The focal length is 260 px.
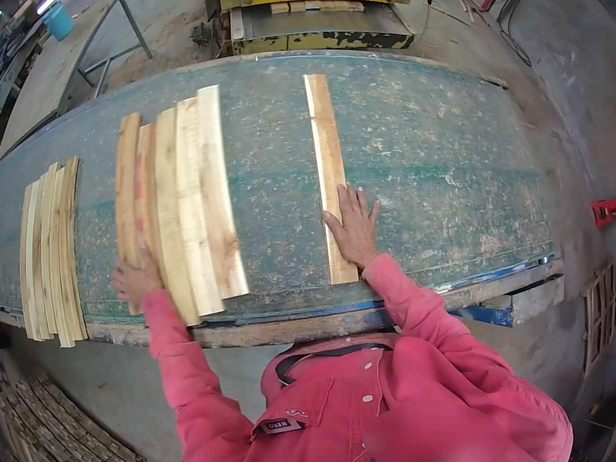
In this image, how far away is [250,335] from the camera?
0.500 m

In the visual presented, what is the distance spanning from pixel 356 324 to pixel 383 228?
0.713ft

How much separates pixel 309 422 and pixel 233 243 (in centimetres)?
36.3

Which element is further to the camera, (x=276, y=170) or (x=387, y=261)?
(x=276, y=170)

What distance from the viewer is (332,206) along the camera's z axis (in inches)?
20.76

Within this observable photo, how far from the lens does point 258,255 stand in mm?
526

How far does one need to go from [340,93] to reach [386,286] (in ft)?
1.634

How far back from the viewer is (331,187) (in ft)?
1.760

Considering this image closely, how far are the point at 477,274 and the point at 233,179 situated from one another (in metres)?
0.635

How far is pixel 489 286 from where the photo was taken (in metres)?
0.548

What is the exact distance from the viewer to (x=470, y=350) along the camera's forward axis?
0.821 feet

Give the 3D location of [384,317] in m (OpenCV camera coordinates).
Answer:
(0.167, 0.189, 0.529)

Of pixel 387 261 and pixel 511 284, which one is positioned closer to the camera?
pixel 387 261

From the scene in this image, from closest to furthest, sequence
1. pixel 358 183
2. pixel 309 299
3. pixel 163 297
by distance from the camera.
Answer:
pixel 163 297, pixel 309 299, pixel 358 183

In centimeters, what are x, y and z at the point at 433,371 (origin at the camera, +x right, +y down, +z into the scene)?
(14.0, 15.8, 23.6)

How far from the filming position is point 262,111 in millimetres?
586

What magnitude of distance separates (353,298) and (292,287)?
0.129 metres

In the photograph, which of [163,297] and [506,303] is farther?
[506,303]

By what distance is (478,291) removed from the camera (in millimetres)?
547

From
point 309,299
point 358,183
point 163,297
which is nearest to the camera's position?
point 163,297

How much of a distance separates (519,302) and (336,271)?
22.91 inches

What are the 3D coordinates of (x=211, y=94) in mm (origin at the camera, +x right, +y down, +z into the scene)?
(-246, -341, 552)

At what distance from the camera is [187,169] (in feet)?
1.695
